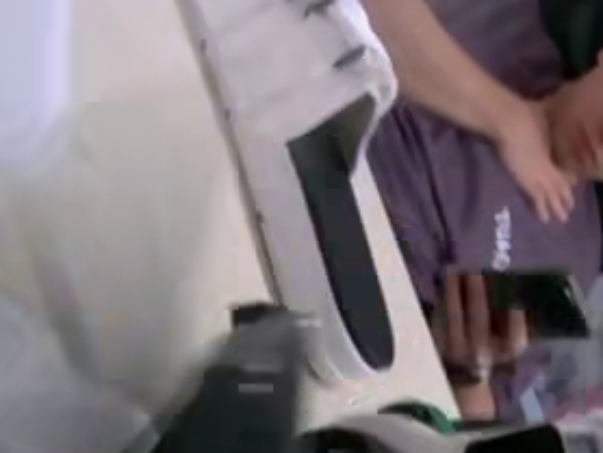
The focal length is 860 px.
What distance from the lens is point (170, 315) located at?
0.964ft

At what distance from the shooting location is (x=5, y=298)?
210 mm

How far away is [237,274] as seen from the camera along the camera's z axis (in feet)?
1.181

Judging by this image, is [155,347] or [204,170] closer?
[155,347]

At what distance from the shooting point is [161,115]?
13.60 inches

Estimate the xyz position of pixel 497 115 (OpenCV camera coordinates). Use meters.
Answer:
(0.239, -0.134, 1.030)

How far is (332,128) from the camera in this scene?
0.468 m

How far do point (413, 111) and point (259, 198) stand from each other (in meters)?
0.642

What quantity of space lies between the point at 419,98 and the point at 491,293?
297mm

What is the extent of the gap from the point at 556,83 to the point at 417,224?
0.971ft

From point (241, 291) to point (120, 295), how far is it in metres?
0.092

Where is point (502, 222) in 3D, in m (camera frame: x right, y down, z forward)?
(0.252, -0.005, 1.055)

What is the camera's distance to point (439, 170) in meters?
1.015

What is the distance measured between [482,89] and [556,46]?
206 millimetres

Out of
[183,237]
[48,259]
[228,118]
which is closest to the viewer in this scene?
[48,259]

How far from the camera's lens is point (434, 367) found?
669 mm

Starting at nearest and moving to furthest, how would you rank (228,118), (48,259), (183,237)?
(48,259)
(183,237)
(228,118)

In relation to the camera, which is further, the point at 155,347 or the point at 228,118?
the point at 228,118

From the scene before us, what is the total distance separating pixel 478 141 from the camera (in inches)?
40.89

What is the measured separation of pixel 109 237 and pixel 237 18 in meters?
0.166

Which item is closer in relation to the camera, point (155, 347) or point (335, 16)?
point (155, 347)

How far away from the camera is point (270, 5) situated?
1.324 feet

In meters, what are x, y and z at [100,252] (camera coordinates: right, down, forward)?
(-0.061, 0.008, 0.268)
